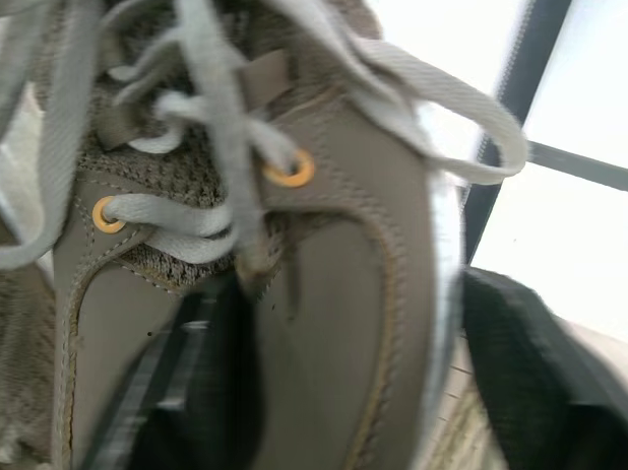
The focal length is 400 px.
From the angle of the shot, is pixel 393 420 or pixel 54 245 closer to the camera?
pixel 393 420

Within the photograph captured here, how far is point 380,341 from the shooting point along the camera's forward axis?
0.076 m

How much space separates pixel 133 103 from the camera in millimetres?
90

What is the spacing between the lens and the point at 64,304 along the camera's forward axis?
101 mm

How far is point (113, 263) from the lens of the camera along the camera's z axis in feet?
0.319

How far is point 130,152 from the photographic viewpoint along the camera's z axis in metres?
0.096

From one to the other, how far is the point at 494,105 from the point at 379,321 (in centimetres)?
5.9

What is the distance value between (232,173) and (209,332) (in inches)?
1.25

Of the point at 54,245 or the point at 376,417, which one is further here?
the point at 54,245

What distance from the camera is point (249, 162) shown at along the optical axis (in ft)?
0.269

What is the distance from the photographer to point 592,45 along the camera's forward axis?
17.92 inches

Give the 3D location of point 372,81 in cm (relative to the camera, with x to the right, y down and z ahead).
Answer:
(1.2, -3.2, 8.3)

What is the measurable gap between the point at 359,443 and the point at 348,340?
0.063ft

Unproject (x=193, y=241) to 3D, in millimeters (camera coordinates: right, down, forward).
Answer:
(-28, 1, 92)

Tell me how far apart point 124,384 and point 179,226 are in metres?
0.037

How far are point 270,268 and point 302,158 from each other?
25mm

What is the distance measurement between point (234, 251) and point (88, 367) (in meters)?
0.051

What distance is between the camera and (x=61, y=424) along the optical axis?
0.338 ft

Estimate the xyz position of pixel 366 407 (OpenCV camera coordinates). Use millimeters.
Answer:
(10, 33, 75)

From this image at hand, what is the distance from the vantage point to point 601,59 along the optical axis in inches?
17.98
